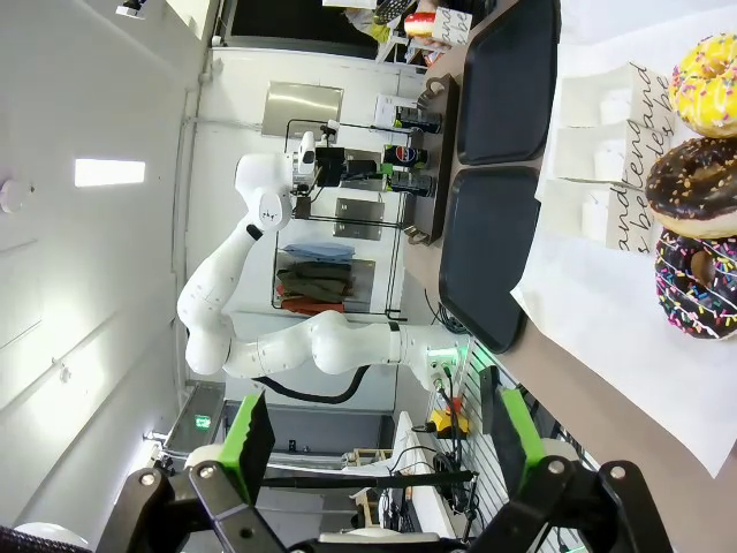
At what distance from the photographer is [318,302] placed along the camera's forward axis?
440.1 cm

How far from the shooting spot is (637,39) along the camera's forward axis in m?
0.28

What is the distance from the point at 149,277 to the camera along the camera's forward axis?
343.2 cm

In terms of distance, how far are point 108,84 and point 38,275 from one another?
1450mm

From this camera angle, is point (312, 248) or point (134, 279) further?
point (312, 248)

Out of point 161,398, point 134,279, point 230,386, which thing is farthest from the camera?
point 230,386

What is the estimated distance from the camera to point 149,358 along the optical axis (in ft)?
11.69

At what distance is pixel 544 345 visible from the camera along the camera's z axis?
1.546 feet

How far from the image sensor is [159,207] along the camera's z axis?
3.50m

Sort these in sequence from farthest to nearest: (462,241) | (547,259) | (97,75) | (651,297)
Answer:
(97,75), (462,241), (547,259), (651,297)

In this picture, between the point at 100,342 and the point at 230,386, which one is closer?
the point at 100,342

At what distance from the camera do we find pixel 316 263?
14.058 ft

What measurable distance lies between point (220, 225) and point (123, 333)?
5.326ft

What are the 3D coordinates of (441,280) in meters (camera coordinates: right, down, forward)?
(0.147, -0.009, 0.840)

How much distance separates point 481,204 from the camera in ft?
2.24

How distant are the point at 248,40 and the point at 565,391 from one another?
4.40 metres

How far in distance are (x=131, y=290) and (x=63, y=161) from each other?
138.1 centimetres

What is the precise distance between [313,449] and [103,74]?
4.17 metres

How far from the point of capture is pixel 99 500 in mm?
2513

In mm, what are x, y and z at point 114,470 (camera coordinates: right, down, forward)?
(-2157, 1573, 2816)

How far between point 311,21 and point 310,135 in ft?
11.88

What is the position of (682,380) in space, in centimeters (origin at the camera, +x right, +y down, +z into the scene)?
(22.9, 7.0, 23.8)

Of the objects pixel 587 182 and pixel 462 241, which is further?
pixel 462 241
